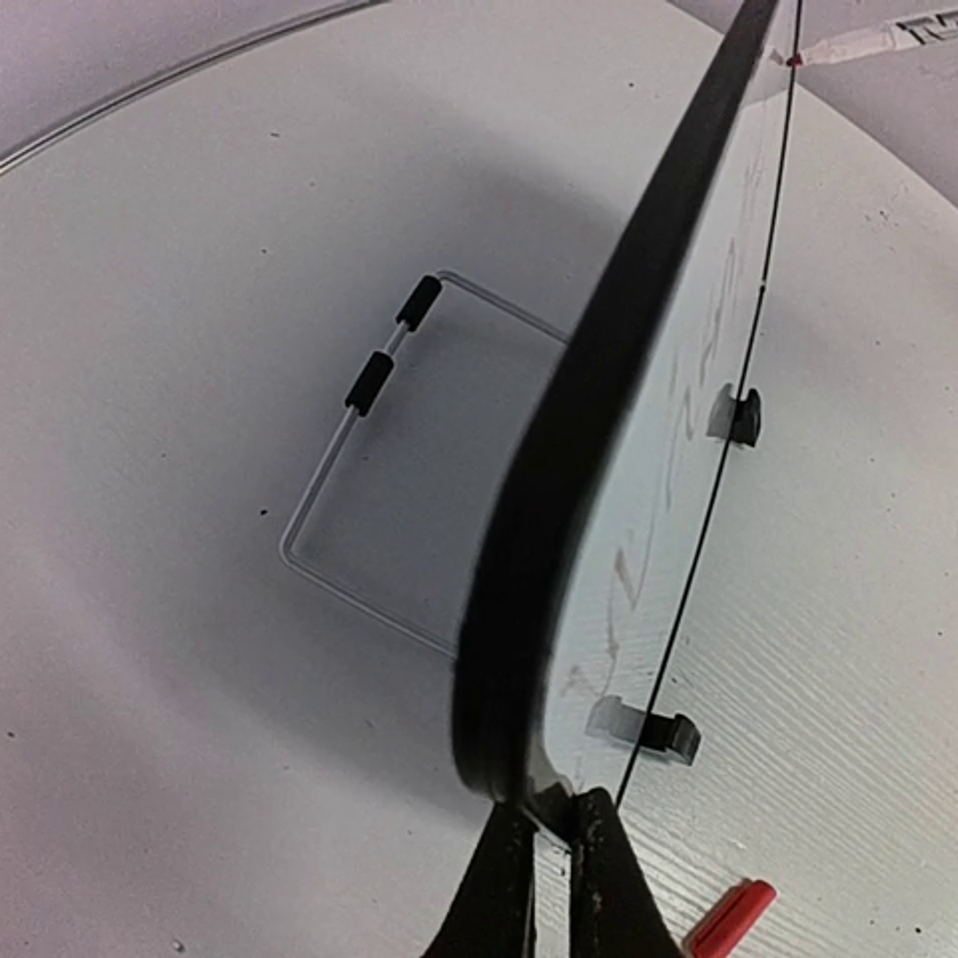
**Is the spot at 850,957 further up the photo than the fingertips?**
No.

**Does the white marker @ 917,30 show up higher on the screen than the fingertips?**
Yes.

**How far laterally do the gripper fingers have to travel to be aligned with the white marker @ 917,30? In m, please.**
0.10 m right or so.

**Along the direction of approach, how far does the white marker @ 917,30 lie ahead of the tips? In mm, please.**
The white marker @ 917,30: 130 mm.

